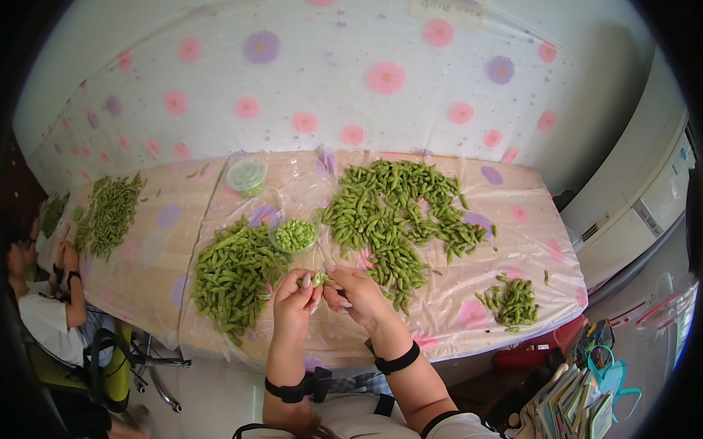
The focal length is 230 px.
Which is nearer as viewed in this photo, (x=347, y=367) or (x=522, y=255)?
(x=347, y=367)

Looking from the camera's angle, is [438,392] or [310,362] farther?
[310,362]

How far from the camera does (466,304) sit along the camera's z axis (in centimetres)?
45.4

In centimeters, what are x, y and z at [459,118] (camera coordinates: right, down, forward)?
(32.8, -30.7, 59.8)

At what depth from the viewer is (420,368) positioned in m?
0.299

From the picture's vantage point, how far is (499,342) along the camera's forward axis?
39.9cm

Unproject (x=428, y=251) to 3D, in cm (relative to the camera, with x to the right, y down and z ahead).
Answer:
(18.3, 7.5, 52.7)

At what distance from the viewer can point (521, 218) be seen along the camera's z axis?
0.600 meters

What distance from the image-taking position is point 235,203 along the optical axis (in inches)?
22.82

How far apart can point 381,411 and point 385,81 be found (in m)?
0.737

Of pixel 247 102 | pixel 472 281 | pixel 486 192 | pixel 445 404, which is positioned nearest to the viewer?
pixel 445 404

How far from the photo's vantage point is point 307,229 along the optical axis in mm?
512

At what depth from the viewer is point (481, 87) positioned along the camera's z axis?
49.8 cm

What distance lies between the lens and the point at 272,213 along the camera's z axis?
573 millimetres

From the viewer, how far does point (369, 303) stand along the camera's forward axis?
1.002 feet

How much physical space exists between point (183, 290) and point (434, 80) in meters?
0.837

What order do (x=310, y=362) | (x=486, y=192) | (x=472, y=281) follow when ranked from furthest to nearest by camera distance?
(x=486, y=192)
(x=472, y=281)
(x=310, y=362)

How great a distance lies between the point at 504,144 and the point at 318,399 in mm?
926

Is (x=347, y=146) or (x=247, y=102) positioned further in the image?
(x=347, y=146)

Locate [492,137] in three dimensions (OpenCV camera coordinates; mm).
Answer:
(484, -283, 652)

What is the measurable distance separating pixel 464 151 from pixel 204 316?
90.5 cm

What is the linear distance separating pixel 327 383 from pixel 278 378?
8.2 centimetres

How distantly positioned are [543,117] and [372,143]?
64.3cm
